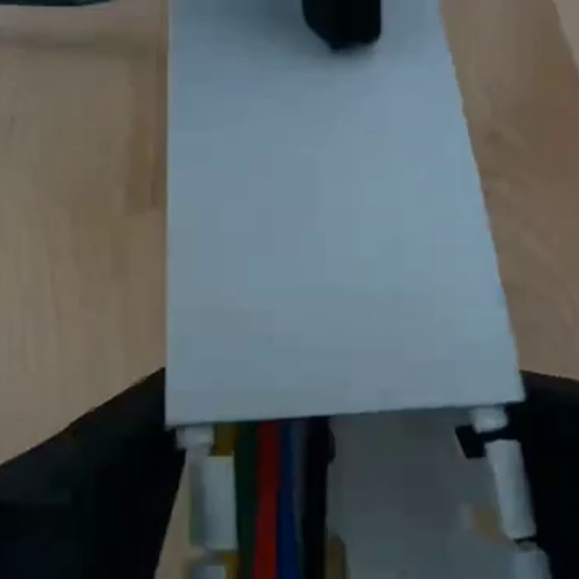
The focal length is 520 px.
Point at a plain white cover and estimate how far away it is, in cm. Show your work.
Pixel: (336, 312)
Edges: (169, 212), (484, 212)
Apparent size = 484 − 169 = 315 px
Physical size ≈ 5.5 cm
Depth = focal length × physical size ÷ apparent size = 520 × 5.5 ÷ 315 = 9.1 cm
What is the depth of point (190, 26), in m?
0.105
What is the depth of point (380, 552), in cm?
10.8
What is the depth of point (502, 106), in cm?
14.5
